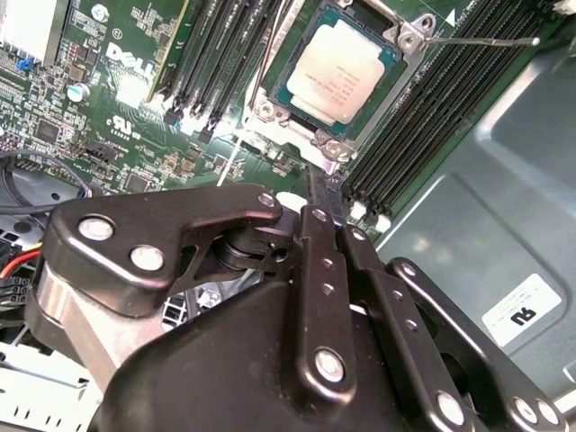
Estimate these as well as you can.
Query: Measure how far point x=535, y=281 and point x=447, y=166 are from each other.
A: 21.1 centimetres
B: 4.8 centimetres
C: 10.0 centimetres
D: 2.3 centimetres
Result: C
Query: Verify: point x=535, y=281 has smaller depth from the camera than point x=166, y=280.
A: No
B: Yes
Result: A
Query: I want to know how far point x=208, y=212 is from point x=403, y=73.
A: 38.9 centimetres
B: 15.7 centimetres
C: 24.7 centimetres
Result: B
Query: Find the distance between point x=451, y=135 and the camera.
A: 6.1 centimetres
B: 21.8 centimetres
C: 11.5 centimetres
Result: B
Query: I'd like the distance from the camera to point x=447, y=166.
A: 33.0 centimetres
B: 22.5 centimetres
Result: B
